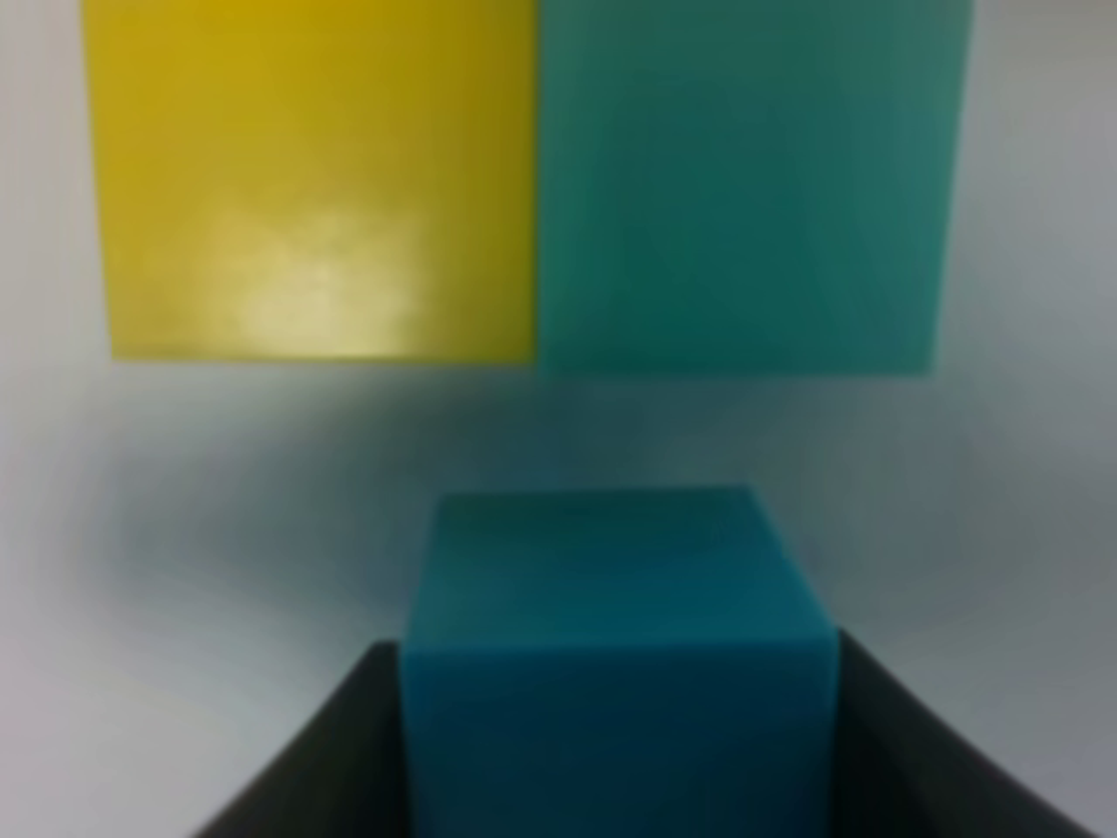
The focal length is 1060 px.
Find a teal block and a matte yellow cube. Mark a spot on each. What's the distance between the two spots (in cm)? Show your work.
Teal block: at (746, 156), depth ≈ 9.7 cm
Matte yellow cube: at (316, 164), depth ≈ 9.7 cm
Gap in the image plane ≈ 3.9 cm
Depth gap = 9.7 − 9.7 = 0.0 cm
Distance = √(gap in the image plane² + depth gap²) = √(3.9² + 0.0²) = 3.9 cm
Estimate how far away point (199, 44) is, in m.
0.094
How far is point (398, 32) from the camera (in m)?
0.095
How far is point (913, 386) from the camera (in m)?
0.147
